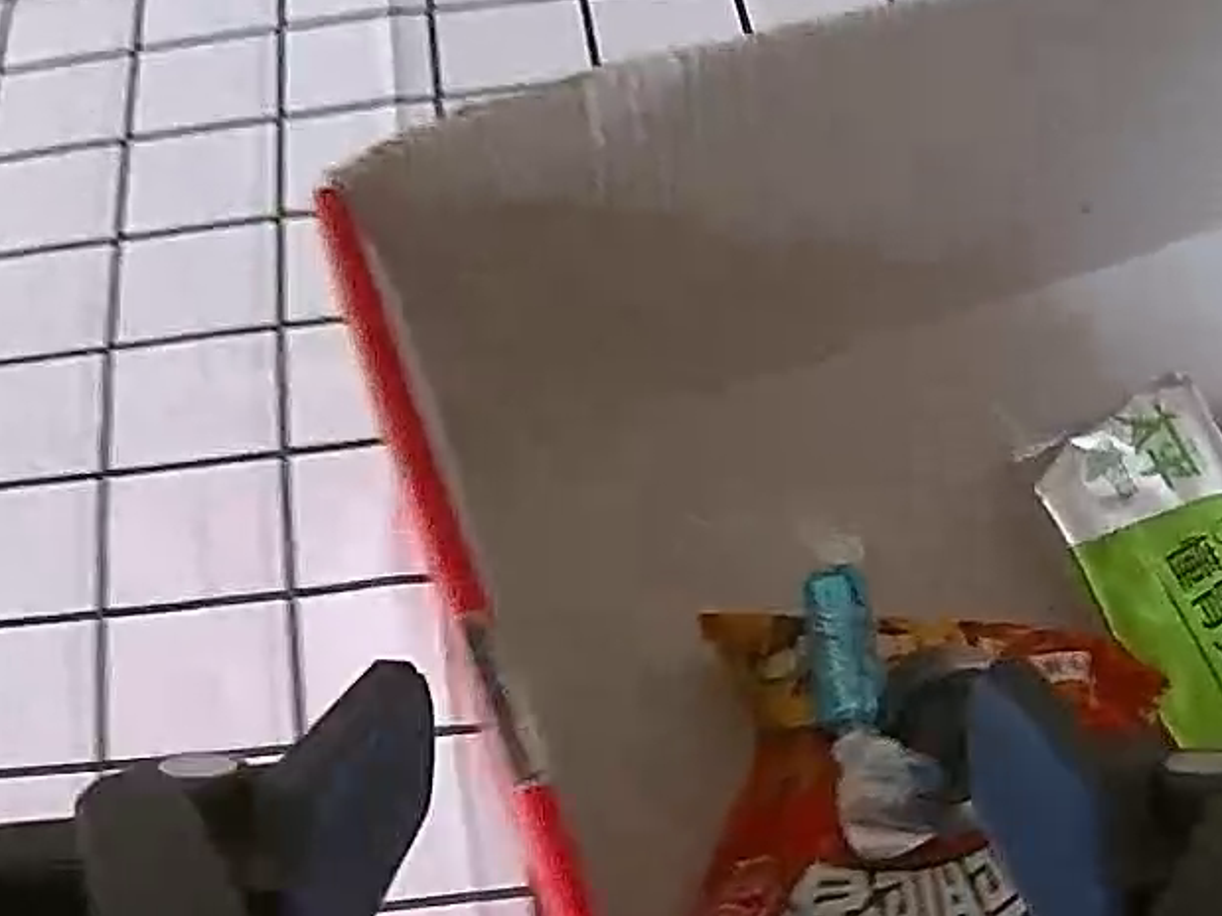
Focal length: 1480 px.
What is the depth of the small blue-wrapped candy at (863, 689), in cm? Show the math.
True span: about 6.0 cm
Edge pixels: (831, 564), (907, 854)
Span in pixels = sqrt((907 - 831)^2 + (854 - 564)^2) = 300 px
Depth = focal length * true span / span in pixels = 1480 * 6.0 / 300 = 29.6 cm
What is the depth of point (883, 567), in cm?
34.2
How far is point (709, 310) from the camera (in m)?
0.34
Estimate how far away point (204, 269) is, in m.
0.39
